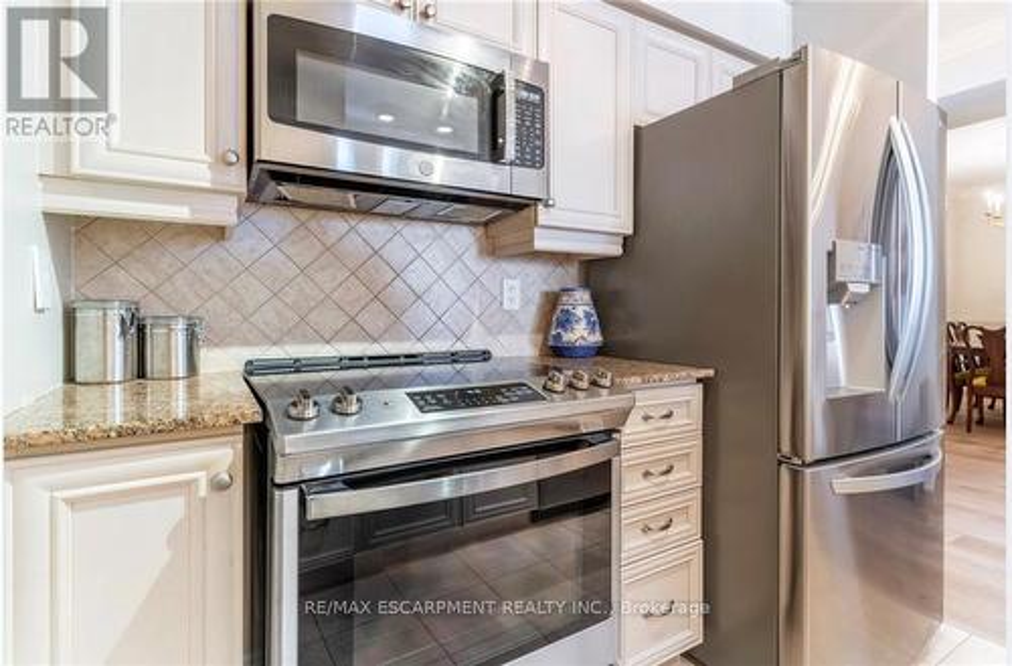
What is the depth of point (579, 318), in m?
1.93
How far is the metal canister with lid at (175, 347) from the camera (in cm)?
133.0
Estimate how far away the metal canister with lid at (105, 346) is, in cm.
121.8
